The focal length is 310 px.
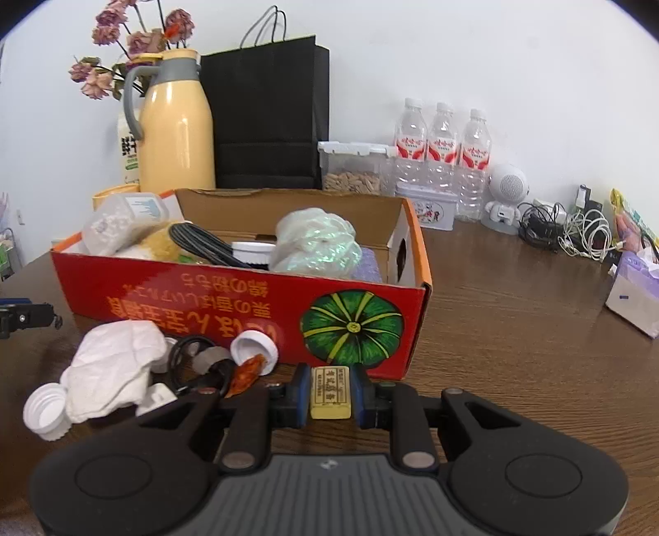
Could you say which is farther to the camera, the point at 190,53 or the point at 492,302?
the point at 190,53

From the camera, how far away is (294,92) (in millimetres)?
434

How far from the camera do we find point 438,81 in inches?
18.15

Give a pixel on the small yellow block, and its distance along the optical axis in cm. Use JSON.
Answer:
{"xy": [330, 393], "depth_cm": 11.7}

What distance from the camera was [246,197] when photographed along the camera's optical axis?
377 millimetres

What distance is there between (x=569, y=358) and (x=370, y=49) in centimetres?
61.2

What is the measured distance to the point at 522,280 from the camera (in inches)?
13.22

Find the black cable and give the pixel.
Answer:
(206, 245)

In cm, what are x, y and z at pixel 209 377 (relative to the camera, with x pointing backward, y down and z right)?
(-16.5, 4.7, -7.1)

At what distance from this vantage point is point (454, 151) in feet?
1.59

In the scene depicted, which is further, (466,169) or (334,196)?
(466,169)

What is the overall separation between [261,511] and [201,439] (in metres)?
0.03

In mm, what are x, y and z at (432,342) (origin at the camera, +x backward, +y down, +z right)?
(-229, 35, 80)

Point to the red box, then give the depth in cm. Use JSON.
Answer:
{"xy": [231, 313], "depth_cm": 18.4}

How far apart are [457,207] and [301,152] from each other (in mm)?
305

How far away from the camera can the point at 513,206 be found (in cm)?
50.6

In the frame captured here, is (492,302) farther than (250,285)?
Yes

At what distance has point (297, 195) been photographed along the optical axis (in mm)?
366

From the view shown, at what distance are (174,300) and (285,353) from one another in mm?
84

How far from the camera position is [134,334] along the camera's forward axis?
0.19m
